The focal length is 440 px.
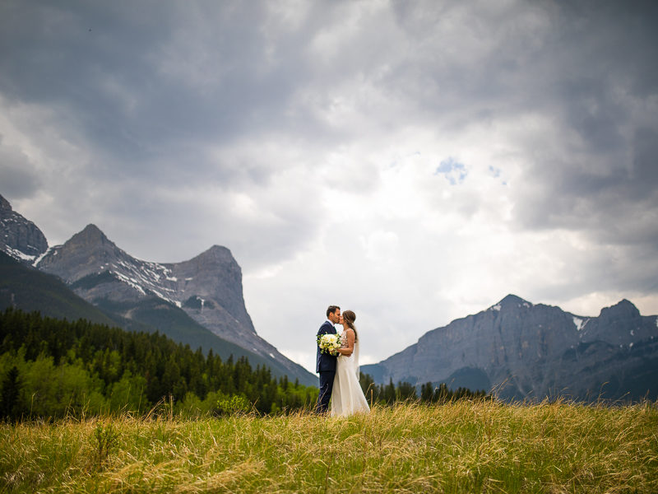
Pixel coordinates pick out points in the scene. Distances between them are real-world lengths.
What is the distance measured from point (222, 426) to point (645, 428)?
8928 millimetres

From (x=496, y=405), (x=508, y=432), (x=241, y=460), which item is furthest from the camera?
(x=496, y=405)

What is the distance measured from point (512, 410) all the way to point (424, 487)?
262 inches

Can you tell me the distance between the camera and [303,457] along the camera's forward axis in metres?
6.74

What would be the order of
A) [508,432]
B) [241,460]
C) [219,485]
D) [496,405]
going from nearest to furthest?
1. [219,485]
2. [241,460]
3. [508,432]
4. [496,405]

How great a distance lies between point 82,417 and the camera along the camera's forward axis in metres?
10.4

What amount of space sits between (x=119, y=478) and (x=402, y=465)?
381 cm

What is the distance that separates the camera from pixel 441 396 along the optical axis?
12396mm

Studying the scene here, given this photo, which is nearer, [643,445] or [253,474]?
[253,474]

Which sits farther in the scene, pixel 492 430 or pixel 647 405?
pixel 647 405

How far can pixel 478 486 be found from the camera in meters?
5.84

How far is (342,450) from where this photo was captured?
22.9ft

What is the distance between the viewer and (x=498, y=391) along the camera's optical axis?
1281 centimetres

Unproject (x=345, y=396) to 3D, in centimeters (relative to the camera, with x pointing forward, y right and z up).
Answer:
(1344, 50, -459)

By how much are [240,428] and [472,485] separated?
5283 millimetres

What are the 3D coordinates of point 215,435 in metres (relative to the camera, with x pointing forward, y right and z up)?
(8.81, -2.24, -3.75)

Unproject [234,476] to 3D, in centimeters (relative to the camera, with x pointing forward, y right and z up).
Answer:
(573, -121, -297)

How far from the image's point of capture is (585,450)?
7.23 metres

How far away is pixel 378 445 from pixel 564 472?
2765mm

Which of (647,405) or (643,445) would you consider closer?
(643,445)

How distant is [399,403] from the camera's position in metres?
12.9

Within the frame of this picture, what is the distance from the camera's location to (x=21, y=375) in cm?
7765

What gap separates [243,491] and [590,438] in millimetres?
6677
